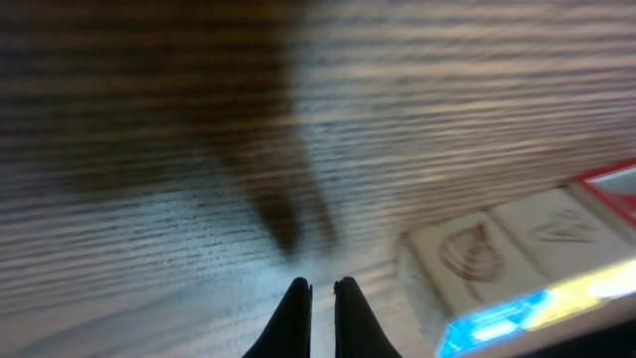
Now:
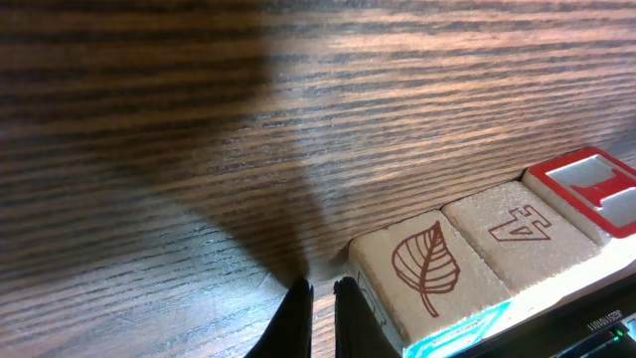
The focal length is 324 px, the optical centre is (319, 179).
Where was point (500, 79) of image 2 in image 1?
[540, 98]
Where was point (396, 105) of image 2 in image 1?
[443, 119]
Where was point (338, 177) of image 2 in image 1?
[391, 176]
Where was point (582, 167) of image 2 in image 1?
[626, 178]
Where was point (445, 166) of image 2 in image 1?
[486, 173]
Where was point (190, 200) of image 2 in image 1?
[276, 187]
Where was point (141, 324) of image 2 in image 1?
[220, 290]
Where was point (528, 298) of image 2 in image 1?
[560, 297]
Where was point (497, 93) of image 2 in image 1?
[537, 110]
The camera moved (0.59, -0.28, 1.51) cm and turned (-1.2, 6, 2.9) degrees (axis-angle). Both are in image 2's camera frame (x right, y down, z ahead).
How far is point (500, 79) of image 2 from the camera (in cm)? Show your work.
In image 1: (540, 98)
Lens distortion: small
With the camera's turn undone = (540, 98) rotated by (1.2, -6, -2.9) degrees = (490, 86)
Shift in x = 490 − 500 = -10 px
Pixels from centre = 490 − 319 = 171 px
Depth = (focal length × move right − pixels from centre × move ahead) ÷ shift = (324 × 0.59 − 171 × 1.51) ÷ (-10) = (191.16 − 258.21) ÷ (-10) = -67.05 ÷ (-10) = 6.7 cm
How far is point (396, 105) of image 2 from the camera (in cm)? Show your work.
In image 1: (443, 119)
Lens distortion: small
With the camera's turn undone = (443, 119) rotated by (1.2, -6, -2.9) degrees = (403, 109)
Shift in x = 403 − 396 = 7 px, too small to triangulate
Depth by eye ≈ 6.3 cm
